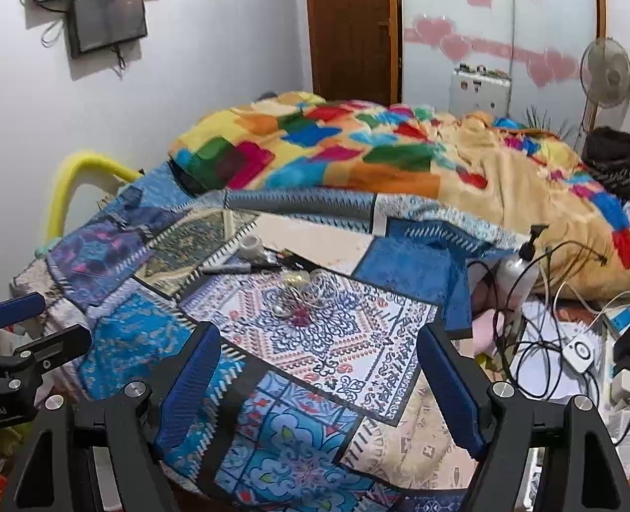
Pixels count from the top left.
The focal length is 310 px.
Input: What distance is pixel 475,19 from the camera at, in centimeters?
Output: About 128.7 cm.
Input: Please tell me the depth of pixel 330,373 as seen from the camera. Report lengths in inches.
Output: About 12.4 in.
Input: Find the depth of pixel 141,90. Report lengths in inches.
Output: About 45.5 in.
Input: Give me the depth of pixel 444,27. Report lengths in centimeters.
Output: About 141.4 cm.
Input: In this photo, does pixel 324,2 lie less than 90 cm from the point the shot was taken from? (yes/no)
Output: No.
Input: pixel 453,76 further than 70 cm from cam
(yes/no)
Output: Yes.
